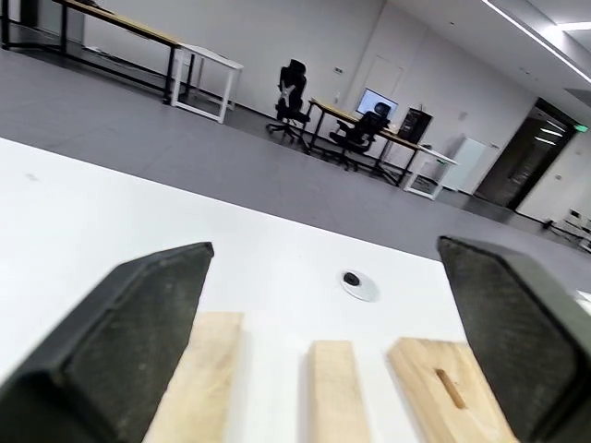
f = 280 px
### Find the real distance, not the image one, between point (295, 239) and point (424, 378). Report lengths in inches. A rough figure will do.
Roughly 10 inches.

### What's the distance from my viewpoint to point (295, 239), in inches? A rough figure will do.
17 inches or so.

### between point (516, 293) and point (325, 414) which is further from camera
Point (325, 414) is the more distant one.

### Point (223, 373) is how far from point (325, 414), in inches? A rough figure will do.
That's roughly 3 inches.

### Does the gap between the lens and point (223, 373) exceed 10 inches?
no

